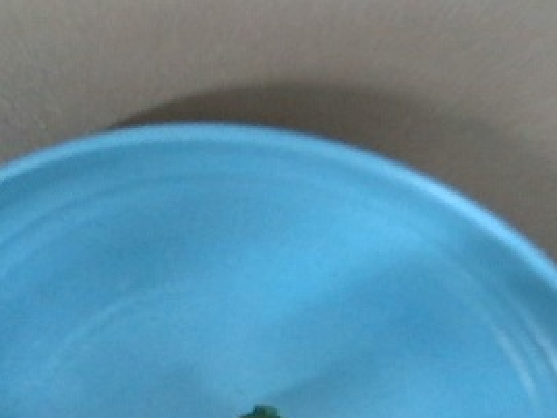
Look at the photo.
(1) distance from camera to the spot at column 116, row 414? Give it in millimetres. Leave out the unit.
Solution: 200
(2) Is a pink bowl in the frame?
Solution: No.
(3) how far away is the spot at column 524, row 319 from the spot at column 493, row 371
Give it in millimetres. Leave out the unit.
Solution: 15
(4) At which pixel can you see a blue plate, and how far away, in millimetres?
Solution: column 253, row 313, 189 mm
